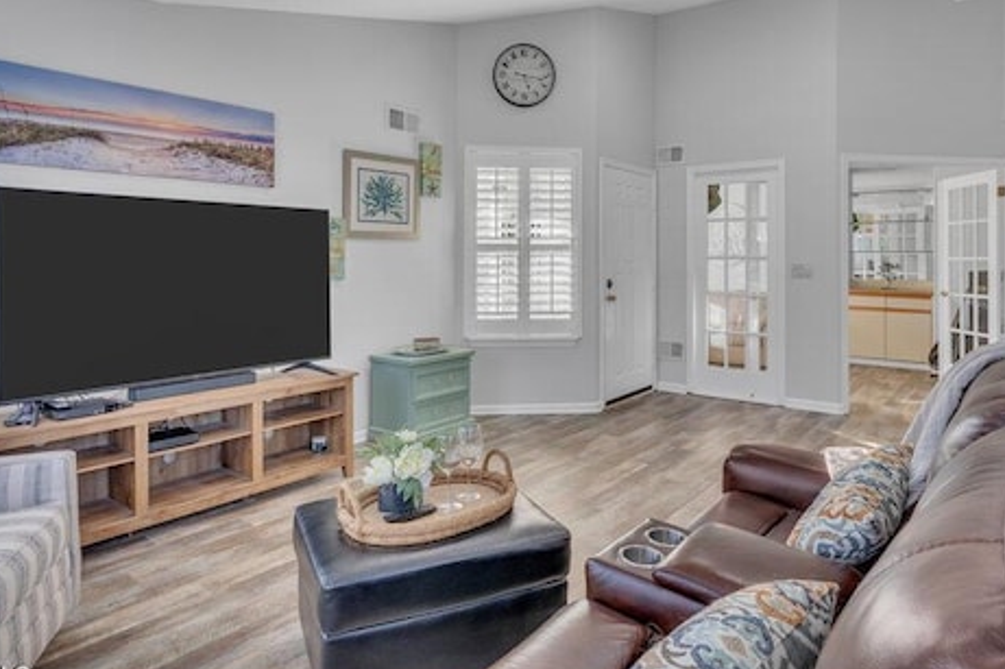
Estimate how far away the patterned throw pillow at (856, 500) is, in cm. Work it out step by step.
Edge pixels: (879, 446), (831, 561)
True span ~ 27.5 cm
Span in pixels = sqrt((879 - 831)**2 + (561 - 446)**2) = 125 px
Focal length ~ 700 px
Depth = focal length * true span / span in pixels = 700 * 27.5 / 125 = 154.0 cm
